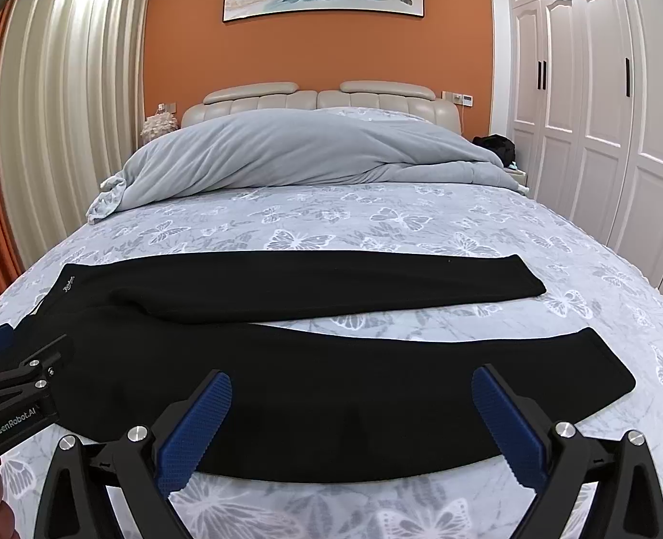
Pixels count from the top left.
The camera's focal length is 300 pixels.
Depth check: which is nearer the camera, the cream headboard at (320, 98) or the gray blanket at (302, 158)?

The gray blanket

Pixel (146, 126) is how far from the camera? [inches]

67.6 in

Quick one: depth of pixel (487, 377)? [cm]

9.8 cm

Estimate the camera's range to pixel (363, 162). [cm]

96.3 cm

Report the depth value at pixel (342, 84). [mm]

1671 mm

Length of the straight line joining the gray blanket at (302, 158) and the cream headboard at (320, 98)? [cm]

105.3 cm

